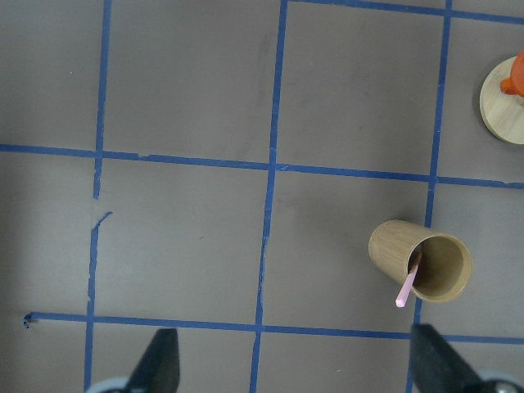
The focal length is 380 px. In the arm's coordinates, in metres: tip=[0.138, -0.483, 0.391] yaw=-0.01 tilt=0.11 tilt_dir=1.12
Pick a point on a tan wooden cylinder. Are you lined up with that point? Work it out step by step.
Tan wooden cylinder: pixel (446, 264)
Going straight down, the gripper lands at: (260, 235)
Gap right in the image ≈ 0.230 m
Gap up in the image ≈ -0.035 m
Image right, in the arm's axes = (cos(yaw), sin(yaw)) = (cos(-0.01), sin(-0.01)) = (1.000, -0.010)
Image up, in the arm's axes = (-sin(yaw), cos(yaw)) = (0.010, 1.000)
Move = gap right × image right + gap up × image up = 0.230 × (1.000, -0.010) + (-0.035) × (0.010, 1.000) = (0.230, -0.037) m
Goal = tip + move = (0.138, -0.483) + (0.230, -0.037) = (0.368, -0.520) m
Distance to move = √(0.230² + (-0.037)²) = 0.233 m
Lined up (within 0.02 m)? 0.233 ≥ 0.02, so no
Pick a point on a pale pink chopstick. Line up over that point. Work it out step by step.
Pale pink chopstick: pixel (401, 299)
Going straight down, the gripper lands at: (260, 235)
Gap right in the image ≈ 0.123 m
Gap up in the image ≈ -0.042 m
Image right, in the arm's axes = (cos(yaw), sin(yaw)) = (cos(-0.01), sin(-0.01)) = (1.000, -0.010)
Image up, in the arm's axes = (-sin(yaw), cos(yaw)) = (0.010, 1.000)
Move = gap right × image right + gap up × image up = 0.123 × (1.000, -0.010) + (-0.042) × (0.010, 1.000) = (0.123, -0.043) m
Goal = tip + move = (0.138, -0.483) + (0.123, -0.043) = (0.261, -0.526) m
Distance to move = √(0.123² + (-0.043)²) = 0.130 m
Lined up already (within 0.02 m)? 0.130 ≥ 0.02, so no
